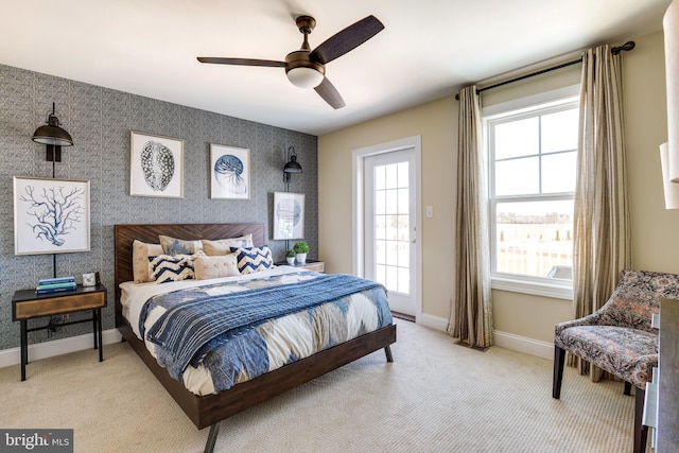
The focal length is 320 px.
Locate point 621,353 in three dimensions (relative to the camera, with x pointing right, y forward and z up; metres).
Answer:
(1.60, 1.83, -0.72)

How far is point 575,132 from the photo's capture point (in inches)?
109

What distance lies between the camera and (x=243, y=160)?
4250 millimetres

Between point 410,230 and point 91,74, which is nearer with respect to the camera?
point 91,74

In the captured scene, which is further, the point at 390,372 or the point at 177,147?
the point at 177,147

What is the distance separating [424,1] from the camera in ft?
6.55

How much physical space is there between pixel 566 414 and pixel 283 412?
5.98 ft

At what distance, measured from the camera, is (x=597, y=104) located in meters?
2.50

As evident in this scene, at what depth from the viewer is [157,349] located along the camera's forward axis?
7.07 feet

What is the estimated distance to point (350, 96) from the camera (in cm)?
347

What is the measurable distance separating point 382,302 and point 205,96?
2824mm

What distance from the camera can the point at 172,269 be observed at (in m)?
3.08

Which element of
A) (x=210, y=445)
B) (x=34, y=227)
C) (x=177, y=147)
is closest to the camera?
(x=210, y=445)

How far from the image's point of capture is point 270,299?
2.30m

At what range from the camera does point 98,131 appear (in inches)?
126

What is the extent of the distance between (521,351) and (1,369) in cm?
458

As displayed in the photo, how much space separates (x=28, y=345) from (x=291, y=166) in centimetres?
324

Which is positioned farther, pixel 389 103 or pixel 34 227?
pixel 389 103

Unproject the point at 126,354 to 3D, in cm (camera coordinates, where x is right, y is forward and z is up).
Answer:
(-199, 301, -120)

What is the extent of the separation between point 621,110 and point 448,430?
2629 millimetres

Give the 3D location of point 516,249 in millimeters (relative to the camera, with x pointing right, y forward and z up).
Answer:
(1738, 3162, -230)

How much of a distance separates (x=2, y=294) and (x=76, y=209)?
90 centimetres

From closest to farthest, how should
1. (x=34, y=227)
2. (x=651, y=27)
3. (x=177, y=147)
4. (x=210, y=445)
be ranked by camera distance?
(x=210, y=445)
(x=651, y=27)
(x=34, y=227)
(x=177, y=147)
